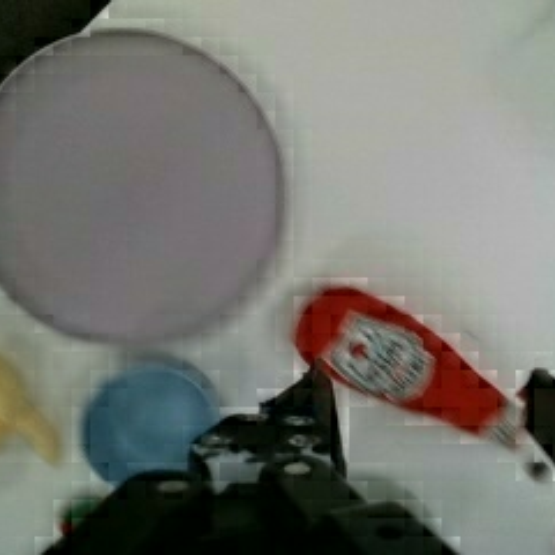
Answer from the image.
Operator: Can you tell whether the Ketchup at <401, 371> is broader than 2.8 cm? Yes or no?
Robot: yes
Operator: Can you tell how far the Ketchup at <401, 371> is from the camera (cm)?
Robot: 56.1 cm
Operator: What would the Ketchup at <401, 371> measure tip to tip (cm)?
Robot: 18.8 cm
